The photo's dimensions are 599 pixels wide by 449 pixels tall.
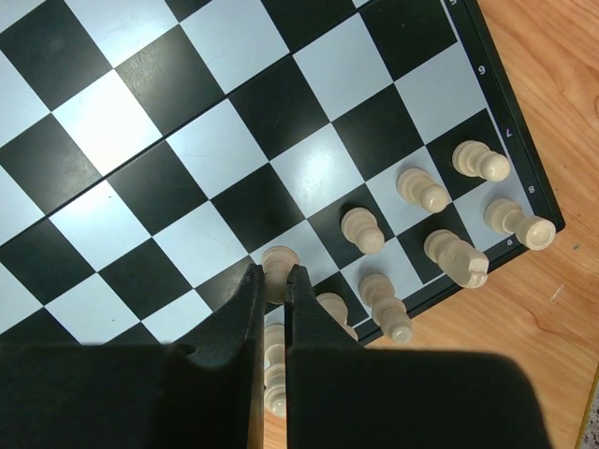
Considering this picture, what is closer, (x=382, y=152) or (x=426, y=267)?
(x=382, y=152)

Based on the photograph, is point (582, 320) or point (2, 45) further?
point (582, 320)

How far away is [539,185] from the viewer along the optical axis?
0.633 feet

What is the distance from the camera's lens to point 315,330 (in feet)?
0.277

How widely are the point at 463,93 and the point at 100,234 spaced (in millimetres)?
172

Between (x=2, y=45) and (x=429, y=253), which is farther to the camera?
(x=429, y=253)

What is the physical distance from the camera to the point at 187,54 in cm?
15.8

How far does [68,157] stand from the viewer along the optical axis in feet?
0.545

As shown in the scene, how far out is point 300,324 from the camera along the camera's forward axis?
89mm

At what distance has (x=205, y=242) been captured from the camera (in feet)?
0.605

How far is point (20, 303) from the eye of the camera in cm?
18.5

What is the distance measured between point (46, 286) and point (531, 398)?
204 millimetres

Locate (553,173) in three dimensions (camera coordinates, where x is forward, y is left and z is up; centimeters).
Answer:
(20.9, -13.3, 2.7)

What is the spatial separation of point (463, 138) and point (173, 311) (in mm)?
158

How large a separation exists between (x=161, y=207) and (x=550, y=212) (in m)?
0.187

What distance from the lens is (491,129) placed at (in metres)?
0.182

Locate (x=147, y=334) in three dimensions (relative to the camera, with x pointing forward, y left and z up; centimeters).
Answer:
(19.7, 7.5, -5.4)

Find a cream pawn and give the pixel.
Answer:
(279, 259)
